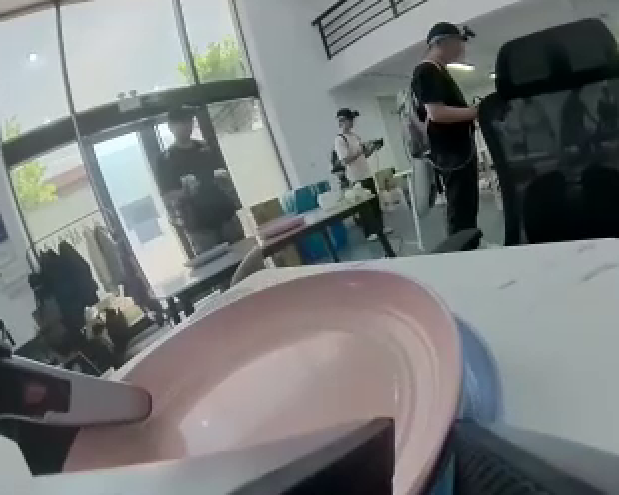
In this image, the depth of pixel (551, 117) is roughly 23.5 in.
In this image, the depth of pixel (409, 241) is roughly 121.0 in.
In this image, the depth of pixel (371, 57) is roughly 164.2 in.
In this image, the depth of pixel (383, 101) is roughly 225.4 in.
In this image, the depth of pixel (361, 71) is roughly 174.0 in.
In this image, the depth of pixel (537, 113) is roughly 24.5 in.
